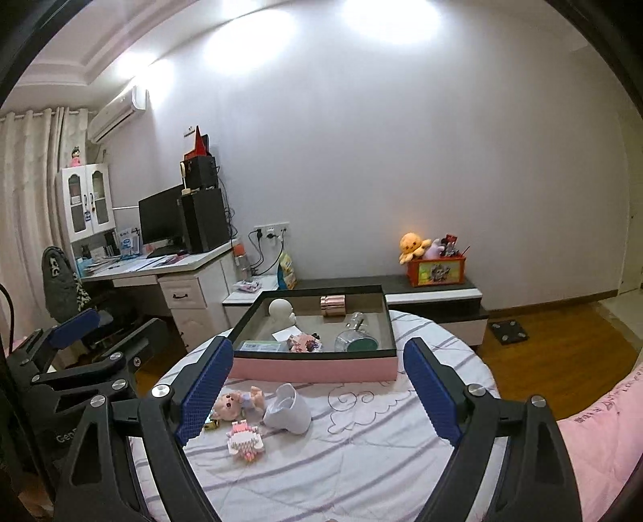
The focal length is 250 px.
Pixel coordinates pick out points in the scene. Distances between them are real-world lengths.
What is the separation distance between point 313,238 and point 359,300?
1.021 m

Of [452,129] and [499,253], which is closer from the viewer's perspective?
[452,129]

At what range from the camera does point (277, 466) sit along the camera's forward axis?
212 mm

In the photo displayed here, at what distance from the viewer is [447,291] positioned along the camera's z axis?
1170 mm

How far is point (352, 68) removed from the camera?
3.574 feet

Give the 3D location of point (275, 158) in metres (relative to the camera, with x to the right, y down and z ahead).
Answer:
(-0.250, -0.709, 1.369)

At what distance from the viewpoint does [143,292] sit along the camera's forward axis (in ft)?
6.580

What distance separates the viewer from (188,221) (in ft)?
4.100

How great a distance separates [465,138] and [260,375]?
1575 mm

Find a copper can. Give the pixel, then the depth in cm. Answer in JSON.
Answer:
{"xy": [332, 304], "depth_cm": 50.1}

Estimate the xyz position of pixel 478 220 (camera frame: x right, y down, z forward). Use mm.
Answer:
(1006, -339, 1273)

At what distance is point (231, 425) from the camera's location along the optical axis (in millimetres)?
272

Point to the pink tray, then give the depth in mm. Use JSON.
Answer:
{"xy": [314, 369], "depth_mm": 335}

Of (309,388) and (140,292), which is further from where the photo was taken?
(140,292)

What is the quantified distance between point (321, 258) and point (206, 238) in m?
0.703

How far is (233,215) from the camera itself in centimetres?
154.1

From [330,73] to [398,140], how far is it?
23.27 inches

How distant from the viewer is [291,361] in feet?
1.103

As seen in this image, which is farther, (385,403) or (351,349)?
(351,349)
